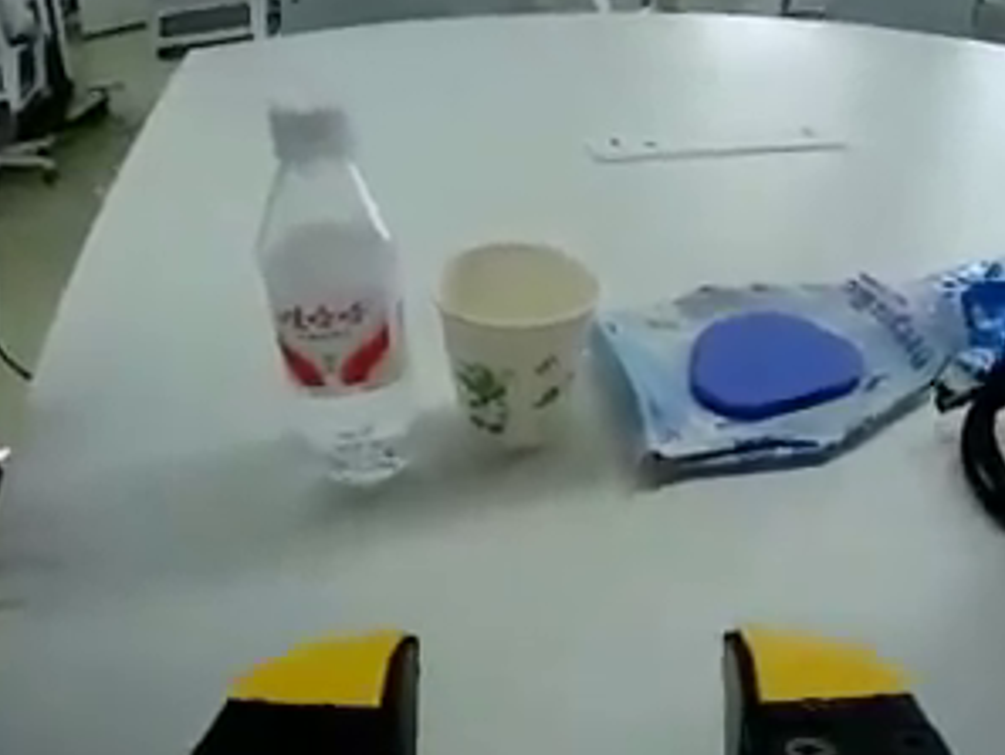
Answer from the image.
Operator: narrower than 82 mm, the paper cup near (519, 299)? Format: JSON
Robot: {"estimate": true}
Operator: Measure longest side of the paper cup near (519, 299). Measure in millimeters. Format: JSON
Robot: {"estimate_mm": 88}
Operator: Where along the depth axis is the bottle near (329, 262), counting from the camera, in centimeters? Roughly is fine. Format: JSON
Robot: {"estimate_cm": 25}
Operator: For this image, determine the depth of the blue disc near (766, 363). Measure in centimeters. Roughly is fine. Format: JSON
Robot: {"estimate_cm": 38}
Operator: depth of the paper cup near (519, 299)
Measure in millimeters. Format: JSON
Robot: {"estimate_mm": 336}
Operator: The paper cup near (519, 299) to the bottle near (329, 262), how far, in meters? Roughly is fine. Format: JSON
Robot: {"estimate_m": 0.11}
